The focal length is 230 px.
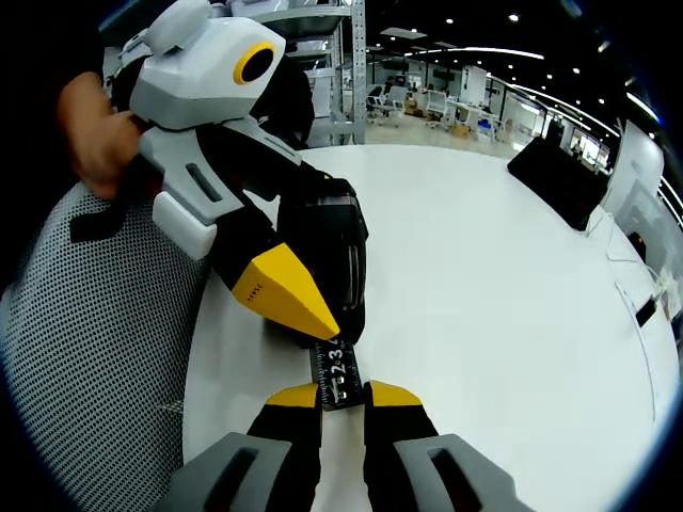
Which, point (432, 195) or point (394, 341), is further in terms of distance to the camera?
point (432, 195)

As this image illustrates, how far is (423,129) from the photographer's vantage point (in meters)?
3.130

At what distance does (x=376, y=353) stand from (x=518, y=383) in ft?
0.374

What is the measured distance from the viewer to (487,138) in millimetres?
3206

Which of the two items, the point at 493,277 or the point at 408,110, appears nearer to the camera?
the point at 493,277

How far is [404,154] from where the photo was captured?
382 millimetres

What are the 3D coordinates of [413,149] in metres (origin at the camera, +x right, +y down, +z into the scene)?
(0.144, -0.249, 0.406)

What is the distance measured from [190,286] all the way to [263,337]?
4.25 inches

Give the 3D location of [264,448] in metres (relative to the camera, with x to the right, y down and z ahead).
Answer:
(-0.023, 0.051, 0.047)

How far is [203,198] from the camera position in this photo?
0.263 ft

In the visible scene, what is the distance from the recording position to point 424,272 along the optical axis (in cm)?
18.6

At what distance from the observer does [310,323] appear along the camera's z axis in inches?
3.93

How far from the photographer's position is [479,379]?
0.122m

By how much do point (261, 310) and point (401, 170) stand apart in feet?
1.046

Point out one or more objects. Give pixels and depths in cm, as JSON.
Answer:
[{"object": "blade", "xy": [339, 373], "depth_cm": 11.4}, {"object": "case", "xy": [333, 251], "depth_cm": 9.8}]

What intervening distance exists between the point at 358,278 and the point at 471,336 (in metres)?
0.107

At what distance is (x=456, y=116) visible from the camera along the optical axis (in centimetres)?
313.8

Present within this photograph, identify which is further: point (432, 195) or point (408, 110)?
point (408, 110)
